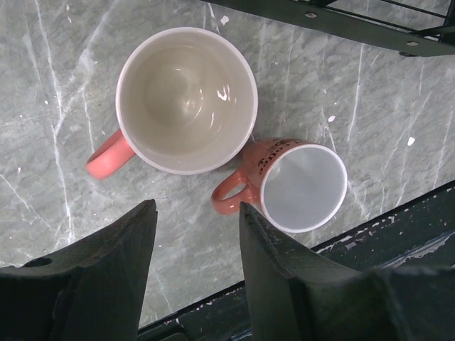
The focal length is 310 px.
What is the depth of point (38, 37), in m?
0.24
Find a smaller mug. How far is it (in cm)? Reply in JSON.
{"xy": [291, 173], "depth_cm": 29.2}
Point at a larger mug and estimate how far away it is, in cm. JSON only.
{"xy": [186, 88], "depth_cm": 26.5}
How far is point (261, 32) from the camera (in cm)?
27.2
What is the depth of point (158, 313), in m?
0.33
